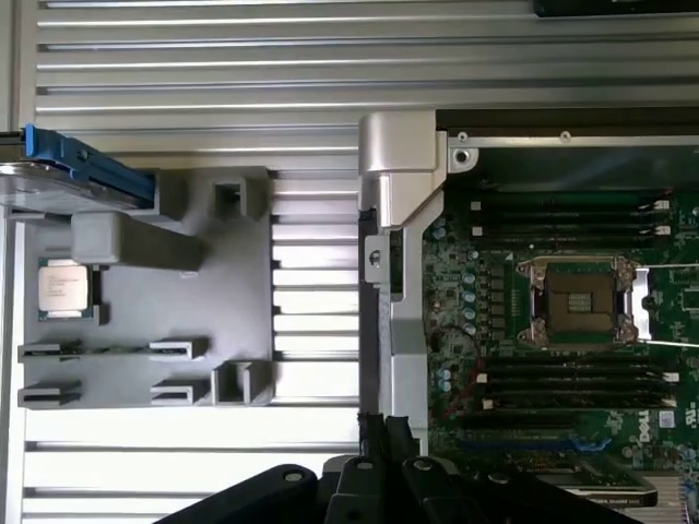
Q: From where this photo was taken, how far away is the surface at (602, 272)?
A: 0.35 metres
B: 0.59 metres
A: A
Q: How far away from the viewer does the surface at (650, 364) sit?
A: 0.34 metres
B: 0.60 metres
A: A
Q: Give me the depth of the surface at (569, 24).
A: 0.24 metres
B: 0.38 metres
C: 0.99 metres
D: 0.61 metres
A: B
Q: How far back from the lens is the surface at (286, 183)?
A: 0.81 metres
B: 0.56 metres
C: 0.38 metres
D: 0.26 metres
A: C
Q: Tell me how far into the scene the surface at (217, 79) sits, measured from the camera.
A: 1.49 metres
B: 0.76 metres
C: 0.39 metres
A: C
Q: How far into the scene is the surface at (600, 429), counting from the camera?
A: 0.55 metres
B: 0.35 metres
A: B
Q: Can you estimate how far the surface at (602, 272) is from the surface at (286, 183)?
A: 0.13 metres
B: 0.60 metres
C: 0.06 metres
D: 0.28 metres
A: D
